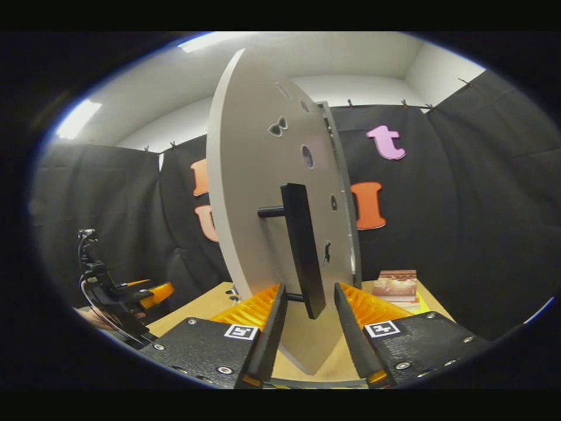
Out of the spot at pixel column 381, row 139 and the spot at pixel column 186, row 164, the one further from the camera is the spot at pixel column 186, row 164.
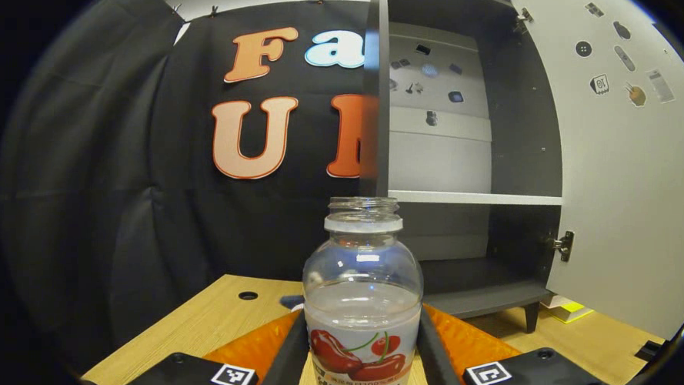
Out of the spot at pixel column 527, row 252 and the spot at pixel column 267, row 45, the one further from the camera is the spot at pixel column 267, row 45.
